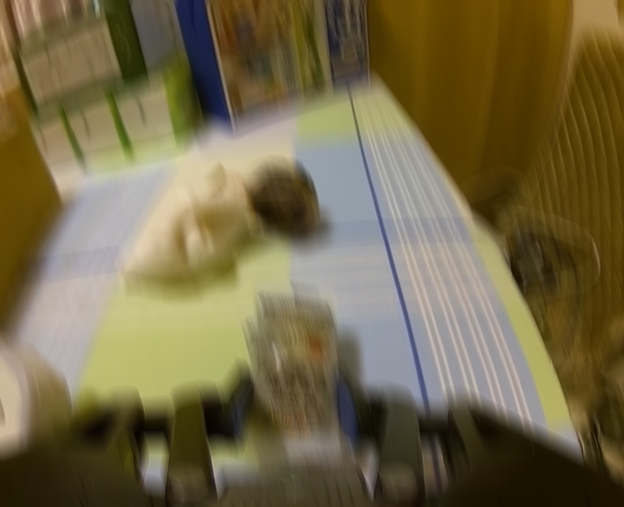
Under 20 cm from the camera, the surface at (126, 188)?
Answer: No.
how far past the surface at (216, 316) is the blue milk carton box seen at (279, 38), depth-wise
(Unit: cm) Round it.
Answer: Around 20 cm.
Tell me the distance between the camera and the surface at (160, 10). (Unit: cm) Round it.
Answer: Around 39 cm.
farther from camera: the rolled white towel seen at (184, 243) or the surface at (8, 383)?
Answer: The rolled white towel seen at (184, 243).
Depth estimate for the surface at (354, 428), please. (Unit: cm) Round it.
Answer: Around 9 cm.
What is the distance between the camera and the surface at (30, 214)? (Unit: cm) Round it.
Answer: Around 32 cm.
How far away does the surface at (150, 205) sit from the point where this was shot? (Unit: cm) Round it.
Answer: Around 35 cm.
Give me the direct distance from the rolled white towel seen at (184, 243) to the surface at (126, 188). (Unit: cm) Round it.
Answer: Around 21 cm.
